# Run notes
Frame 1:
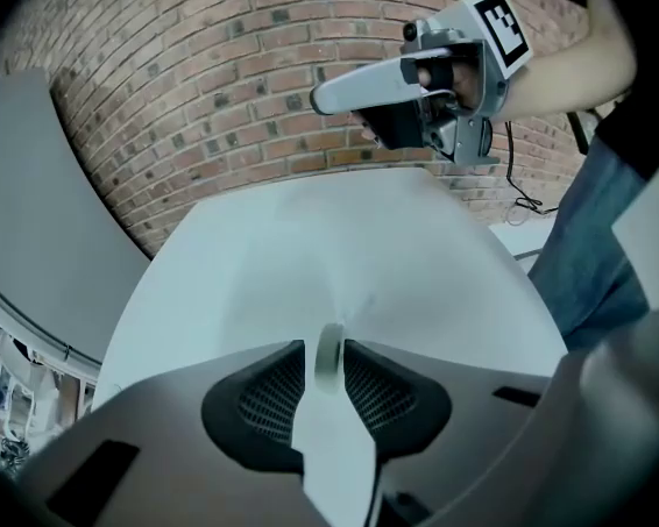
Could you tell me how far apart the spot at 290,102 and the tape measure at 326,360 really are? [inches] Approx. 21.2 inches.
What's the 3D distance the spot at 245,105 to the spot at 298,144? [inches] Approx. 7.2 inches.
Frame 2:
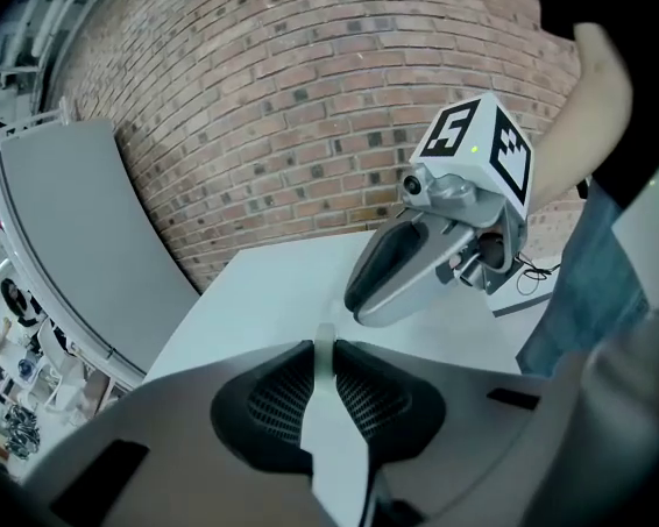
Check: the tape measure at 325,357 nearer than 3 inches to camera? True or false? False.
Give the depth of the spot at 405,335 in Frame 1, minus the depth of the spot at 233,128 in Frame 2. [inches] -10.9 inches.
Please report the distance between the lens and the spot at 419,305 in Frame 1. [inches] Approx. 6.5 inches.
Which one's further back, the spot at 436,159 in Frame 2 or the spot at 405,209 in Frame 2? The spot at 405,209 in Frame 2.
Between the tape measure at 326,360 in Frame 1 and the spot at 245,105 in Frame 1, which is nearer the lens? The tape measure at 326,360 in Frame 1.
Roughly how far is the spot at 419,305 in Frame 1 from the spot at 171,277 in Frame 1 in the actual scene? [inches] Approx. 13.7 inches.
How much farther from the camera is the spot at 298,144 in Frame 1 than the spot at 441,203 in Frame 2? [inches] 12.4 inches.
